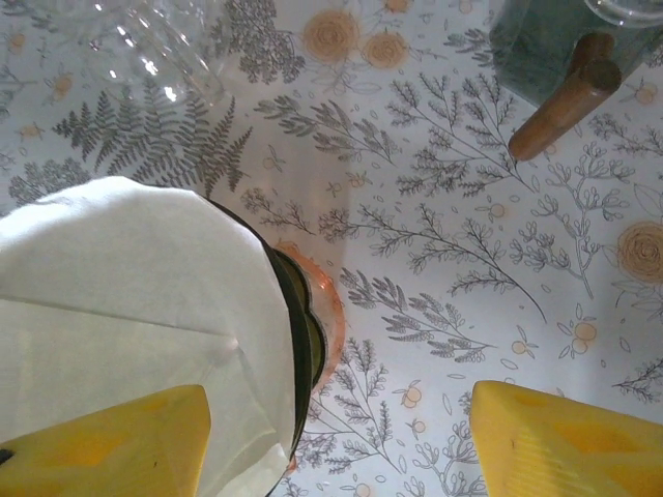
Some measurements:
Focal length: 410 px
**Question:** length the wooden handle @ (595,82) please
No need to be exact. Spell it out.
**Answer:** Eight centimetres.

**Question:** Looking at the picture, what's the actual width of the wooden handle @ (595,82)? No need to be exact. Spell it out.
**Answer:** Two centimetres.

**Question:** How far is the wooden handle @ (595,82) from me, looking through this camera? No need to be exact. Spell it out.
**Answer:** Eighteen centimetres.

